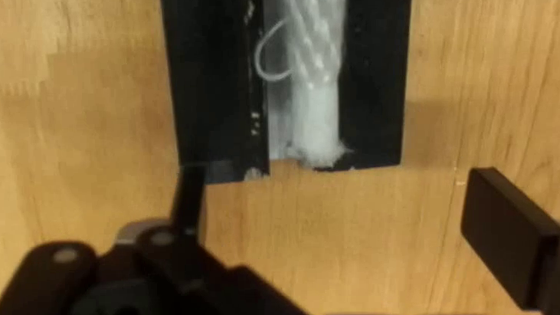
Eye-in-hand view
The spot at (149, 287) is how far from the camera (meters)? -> 0.111 meters
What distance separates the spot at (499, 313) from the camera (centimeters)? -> 28.9 centimeters
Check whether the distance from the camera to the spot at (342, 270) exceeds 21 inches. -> no
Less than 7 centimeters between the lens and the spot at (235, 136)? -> no
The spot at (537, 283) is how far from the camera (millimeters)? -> 136 millimeters
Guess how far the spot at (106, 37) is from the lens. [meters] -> 0.205 meters
